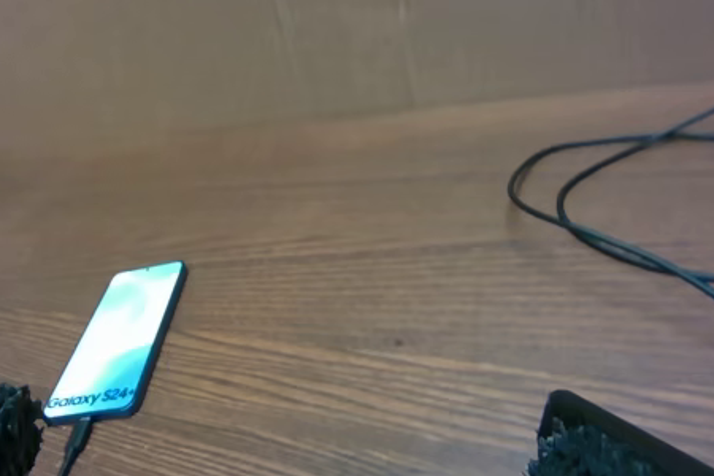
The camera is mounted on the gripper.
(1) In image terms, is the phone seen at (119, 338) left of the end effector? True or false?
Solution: True
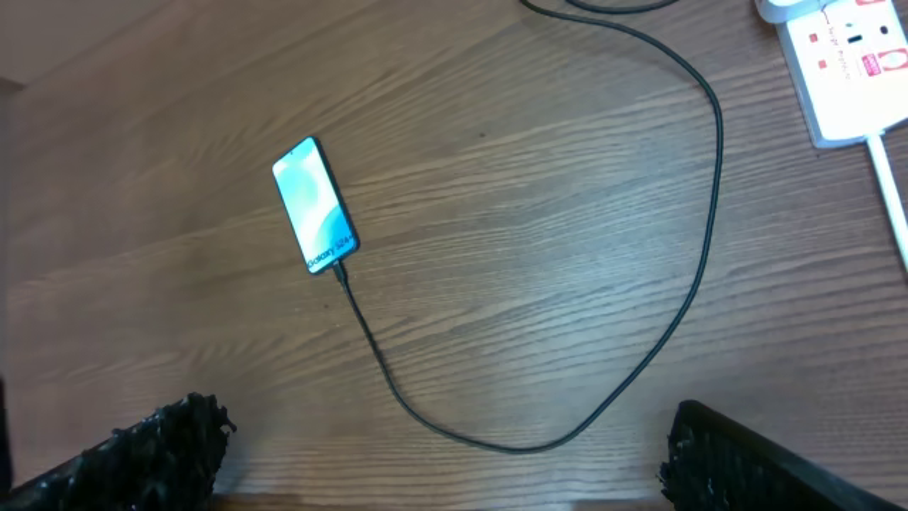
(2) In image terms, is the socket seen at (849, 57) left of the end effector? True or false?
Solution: False
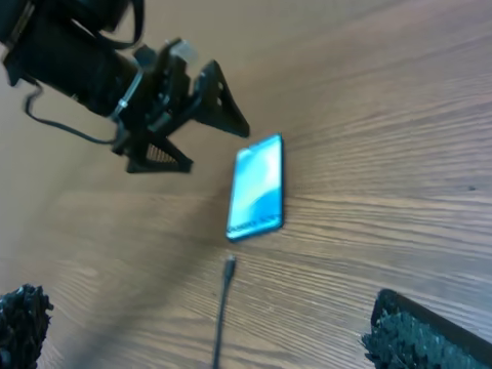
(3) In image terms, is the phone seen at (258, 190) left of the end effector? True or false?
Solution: False
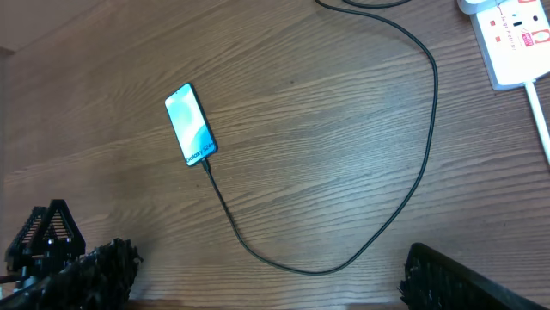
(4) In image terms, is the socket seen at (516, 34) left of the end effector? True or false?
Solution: False
